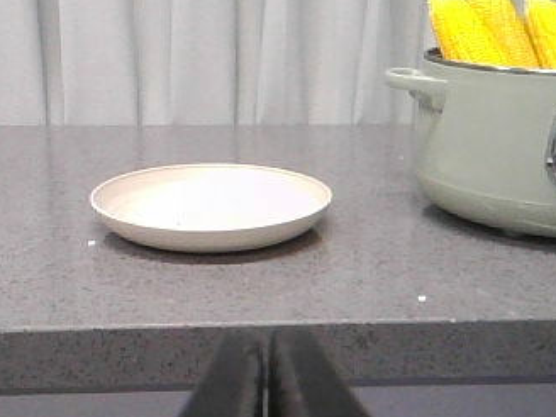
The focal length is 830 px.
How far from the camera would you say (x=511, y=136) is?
0.628 m

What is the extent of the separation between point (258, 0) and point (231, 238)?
568 mm

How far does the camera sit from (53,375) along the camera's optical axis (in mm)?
515

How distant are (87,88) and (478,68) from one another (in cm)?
61.3

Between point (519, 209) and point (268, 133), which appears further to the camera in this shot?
point (268, 133)

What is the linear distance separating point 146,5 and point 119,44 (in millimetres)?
62

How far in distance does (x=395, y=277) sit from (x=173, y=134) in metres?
0.533

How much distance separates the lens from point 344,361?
1.729 feet

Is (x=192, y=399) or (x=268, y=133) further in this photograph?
(x=268, y=133)

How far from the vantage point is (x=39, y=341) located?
1.662ft

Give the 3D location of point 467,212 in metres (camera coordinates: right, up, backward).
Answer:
(0.150, -0.003, -0.671)

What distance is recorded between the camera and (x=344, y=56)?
111.7 cm

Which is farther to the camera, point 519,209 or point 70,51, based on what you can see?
point 70,51

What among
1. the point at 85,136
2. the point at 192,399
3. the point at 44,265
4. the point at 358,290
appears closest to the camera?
the point at 192,399

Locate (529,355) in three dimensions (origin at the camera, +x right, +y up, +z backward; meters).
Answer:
(0.157, -0.091, -0.535)

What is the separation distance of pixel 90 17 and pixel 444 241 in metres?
0.614

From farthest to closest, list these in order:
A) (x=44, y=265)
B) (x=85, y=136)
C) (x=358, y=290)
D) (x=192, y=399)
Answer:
1. (x=85, y=136)
2. (x=44, y=265)
3. (x=358, y=290)
4. (x=192, y=399)

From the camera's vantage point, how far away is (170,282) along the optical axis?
57.8cm

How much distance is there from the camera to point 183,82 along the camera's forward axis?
110.2cm

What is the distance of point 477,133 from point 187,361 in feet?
0.943

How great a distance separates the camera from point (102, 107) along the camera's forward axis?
1.109 metres

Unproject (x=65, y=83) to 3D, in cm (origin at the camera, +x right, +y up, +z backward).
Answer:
(-27.8, 16.4, -109.3)

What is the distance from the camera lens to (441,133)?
0.677m
